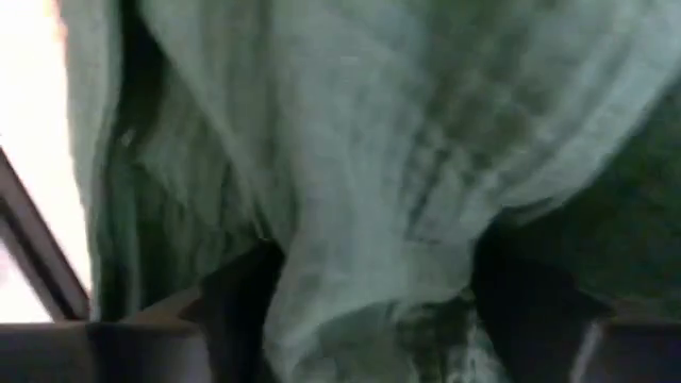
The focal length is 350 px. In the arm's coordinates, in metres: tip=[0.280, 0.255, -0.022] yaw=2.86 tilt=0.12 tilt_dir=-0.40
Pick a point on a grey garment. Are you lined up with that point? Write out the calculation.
Grey garment: at (391, 118)
Going straight down, the gripper lands at: (377, 251)
Offset right in the image: about 0.002 m
Offset up in the image: about 0.043 m
Image right, in the arm's axes = (cos(yaw), sin(yaw)) = (cos(2.86), sin(2.86)) = (-0.961, 0.278)
Image up, in the arm's axes = (-sin(yaw), cos(yaw)) = (-0.278, -0.961)
Move = offset right * image right + offset up * image up = 0.002 * (-0.961, 0.278) + 0.043 * (-0.278, -0.961) = (-0.014, -0.041) m
Goal = tip + move = (0.280, 0.255) + (-0.014, -0.041) = (0.266, 0.214) m
Length of the move = sqrt((-0.014)^2 + (-0.041)^2) = 0.043 m
Lined up (within 0.02 m)? 0.043 >= 0.02, so no
